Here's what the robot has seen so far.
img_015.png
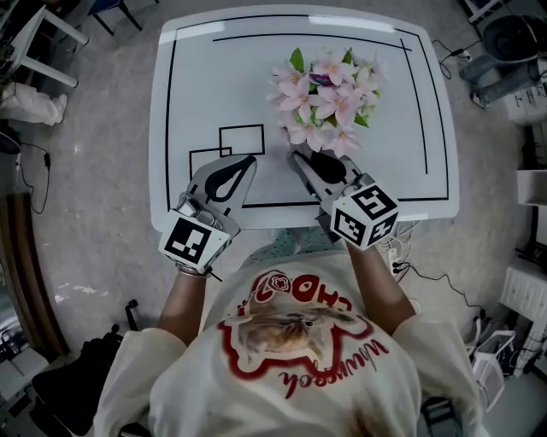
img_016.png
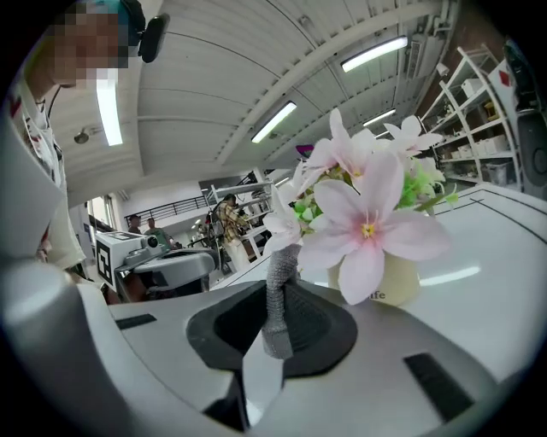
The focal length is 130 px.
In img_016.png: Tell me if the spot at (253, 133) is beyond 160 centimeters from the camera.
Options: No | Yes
Yes

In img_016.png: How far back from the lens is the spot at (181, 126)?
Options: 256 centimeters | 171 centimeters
171 centimeters

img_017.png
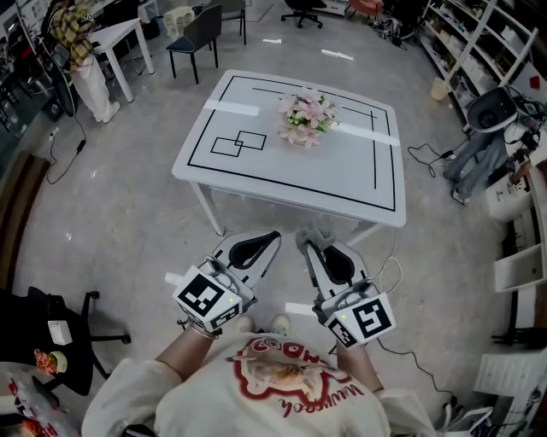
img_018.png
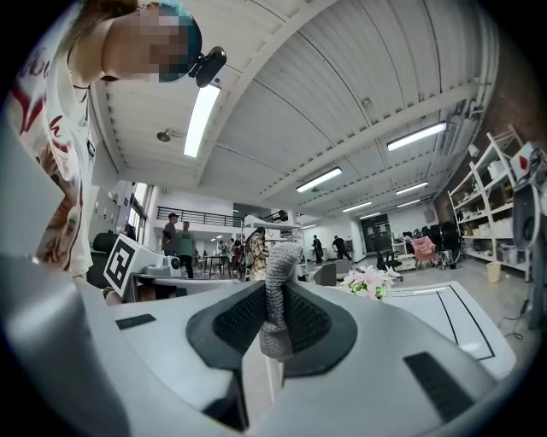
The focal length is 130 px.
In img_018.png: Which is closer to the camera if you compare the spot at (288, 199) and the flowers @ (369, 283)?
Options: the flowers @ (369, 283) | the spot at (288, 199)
the flowers @ (369, 283)

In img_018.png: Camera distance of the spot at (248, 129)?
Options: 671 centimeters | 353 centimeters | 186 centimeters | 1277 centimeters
186 centimeters

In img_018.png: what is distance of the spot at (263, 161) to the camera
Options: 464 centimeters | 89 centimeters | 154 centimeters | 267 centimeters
267 centimeters

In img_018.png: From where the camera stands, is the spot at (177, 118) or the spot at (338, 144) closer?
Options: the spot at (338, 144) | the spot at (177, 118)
the spot at (177, 118)

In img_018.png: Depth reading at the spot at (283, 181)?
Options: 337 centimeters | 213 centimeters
337 centimeters

